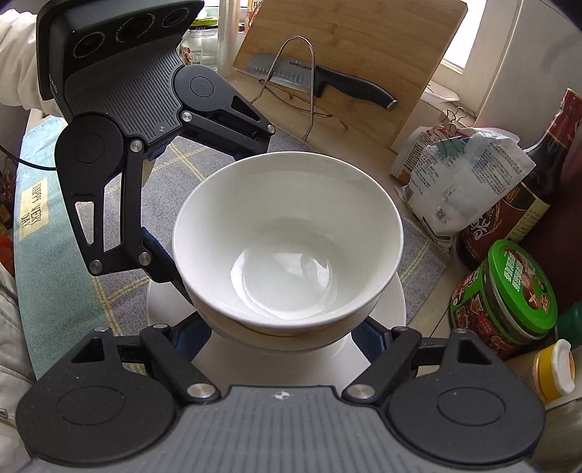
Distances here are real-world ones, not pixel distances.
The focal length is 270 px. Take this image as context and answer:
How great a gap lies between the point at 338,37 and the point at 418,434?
42.6 centimetres

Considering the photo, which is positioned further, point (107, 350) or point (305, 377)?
point (305, 377)

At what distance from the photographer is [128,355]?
8.6 cm

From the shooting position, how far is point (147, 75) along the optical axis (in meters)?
0.125

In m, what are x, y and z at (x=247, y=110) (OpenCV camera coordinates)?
(-0.025, -0.101, 0.177)

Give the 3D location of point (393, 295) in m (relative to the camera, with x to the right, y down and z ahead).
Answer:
(0.101, 0.042, 0.230)

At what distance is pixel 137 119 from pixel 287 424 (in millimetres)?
159

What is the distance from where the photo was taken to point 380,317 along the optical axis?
0.216m

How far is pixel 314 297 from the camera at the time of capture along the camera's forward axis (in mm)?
136

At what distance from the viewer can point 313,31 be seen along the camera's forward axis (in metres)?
0.312

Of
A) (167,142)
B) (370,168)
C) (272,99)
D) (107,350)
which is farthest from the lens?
(272,99)

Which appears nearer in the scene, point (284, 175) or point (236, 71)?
point (284, 175)

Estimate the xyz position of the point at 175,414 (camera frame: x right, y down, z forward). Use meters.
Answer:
(-0.023, 0.035, 0.047)

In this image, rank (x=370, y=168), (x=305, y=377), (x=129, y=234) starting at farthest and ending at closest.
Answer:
(x=370, y=168) > (x=305, y=377) > (x=129, y=234)

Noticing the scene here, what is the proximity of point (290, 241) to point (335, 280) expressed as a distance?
0.035 metres

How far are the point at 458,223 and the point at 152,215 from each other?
324 millimetres

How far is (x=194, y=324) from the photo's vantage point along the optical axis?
0.112m

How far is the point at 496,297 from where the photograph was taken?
163 mm

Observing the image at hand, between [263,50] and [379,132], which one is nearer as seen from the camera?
[379,132]

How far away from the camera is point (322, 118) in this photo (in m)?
0.432

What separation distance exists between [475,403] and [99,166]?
0.571 ft

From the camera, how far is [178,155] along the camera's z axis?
1.067ft

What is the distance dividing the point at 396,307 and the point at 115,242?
0.904 ft
